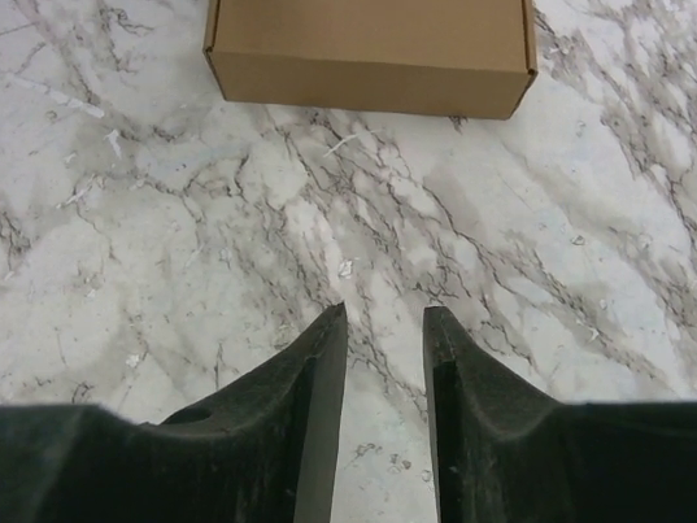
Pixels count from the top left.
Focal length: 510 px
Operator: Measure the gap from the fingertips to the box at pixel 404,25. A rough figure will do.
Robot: The distance from the fingertips to the box at pixel 404,25 is 8 inches.
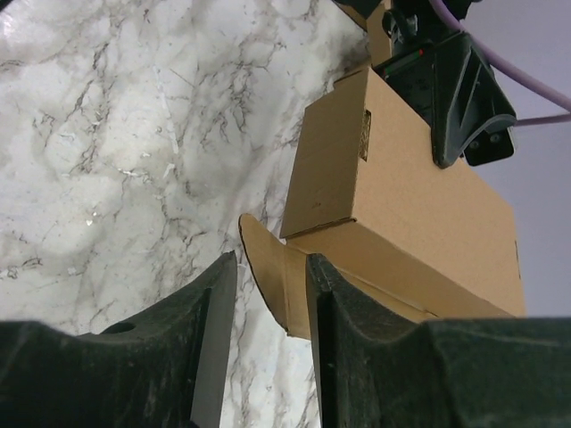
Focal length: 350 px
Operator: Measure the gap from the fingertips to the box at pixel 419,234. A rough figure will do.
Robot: The distance from the fingertips to the box at pixel 419,234 is 3 inches.
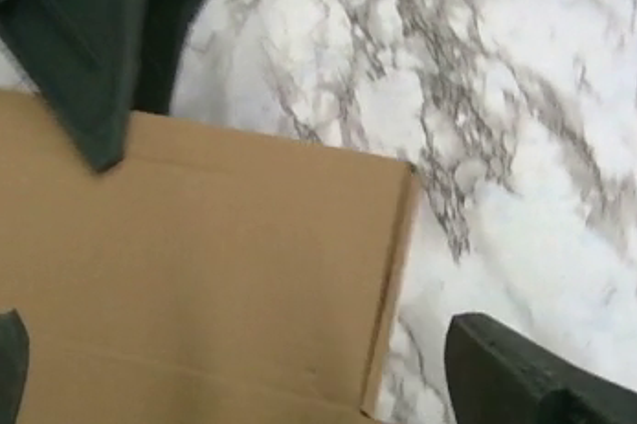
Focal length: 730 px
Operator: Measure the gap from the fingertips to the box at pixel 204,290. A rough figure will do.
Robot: The distance from the fingertips to the box at pixel 204,290 is 4 inches.
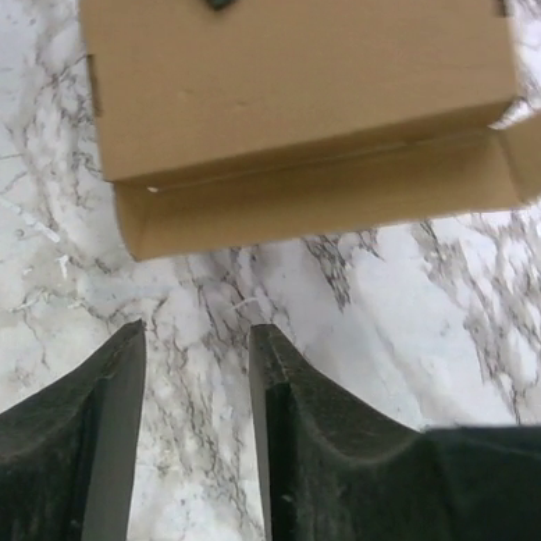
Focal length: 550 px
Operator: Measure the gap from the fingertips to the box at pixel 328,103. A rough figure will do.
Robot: The distance from the fingertips to the box at pixel 328,103 is 5 inches.
